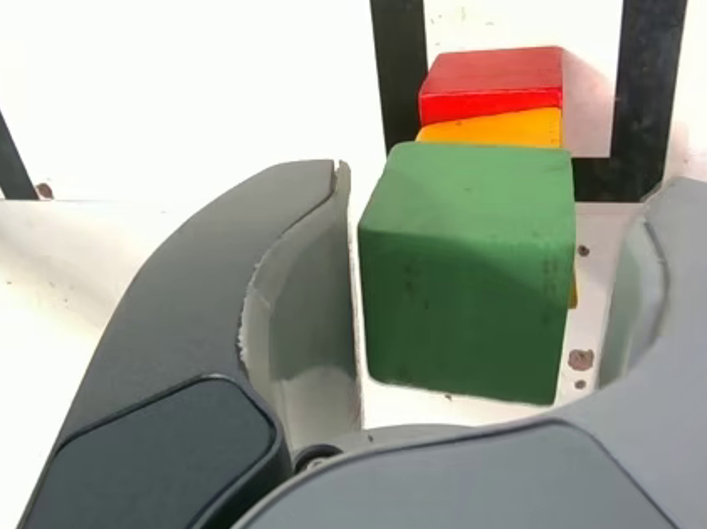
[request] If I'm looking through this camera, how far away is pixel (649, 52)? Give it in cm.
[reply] Roughly 20.4 cm from the viewpoint.
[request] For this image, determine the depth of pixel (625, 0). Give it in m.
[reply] Roughly 0.197 m.
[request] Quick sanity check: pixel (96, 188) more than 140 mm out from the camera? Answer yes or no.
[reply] Yes.
